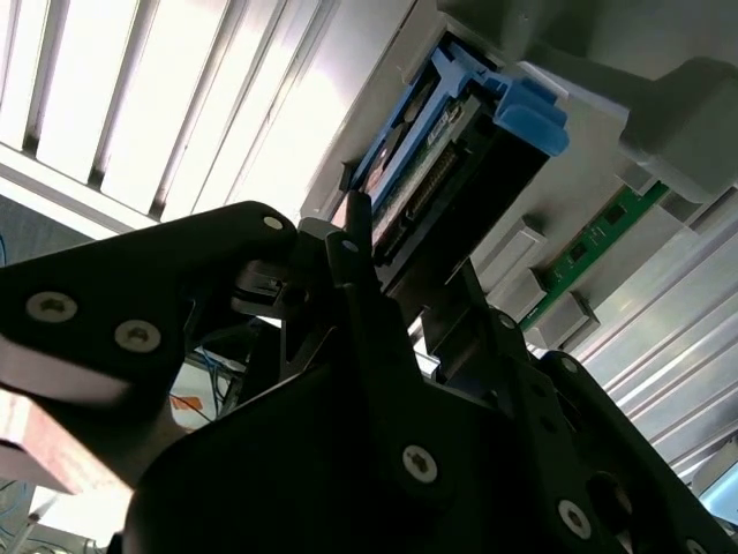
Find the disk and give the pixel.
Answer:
(461, 151)

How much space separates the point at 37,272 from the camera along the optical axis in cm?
7.0

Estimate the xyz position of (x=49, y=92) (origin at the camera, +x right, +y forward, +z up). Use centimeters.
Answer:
(-18.3, 25.8, 10.4)

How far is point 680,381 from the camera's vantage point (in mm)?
356

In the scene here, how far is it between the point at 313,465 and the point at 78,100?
280 mm

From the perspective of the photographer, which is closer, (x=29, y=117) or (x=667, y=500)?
(x=667, y=500)

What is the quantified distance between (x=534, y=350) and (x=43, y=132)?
1.181ft

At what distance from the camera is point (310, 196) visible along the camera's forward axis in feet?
0.893

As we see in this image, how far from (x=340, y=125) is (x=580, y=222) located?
0.155m

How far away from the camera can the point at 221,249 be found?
0.093 m

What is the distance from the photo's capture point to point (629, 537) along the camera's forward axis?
0.089m

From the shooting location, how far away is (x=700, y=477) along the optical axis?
1.253 feet

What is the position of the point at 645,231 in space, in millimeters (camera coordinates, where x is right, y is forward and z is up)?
(171, 280, 27)

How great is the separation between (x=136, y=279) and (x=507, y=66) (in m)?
0.220

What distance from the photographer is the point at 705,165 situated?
119 millimetres

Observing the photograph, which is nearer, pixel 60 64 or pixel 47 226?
pixel 60 64

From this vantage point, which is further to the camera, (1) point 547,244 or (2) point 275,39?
(1) point 547,244

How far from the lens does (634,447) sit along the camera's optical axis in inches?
3.98
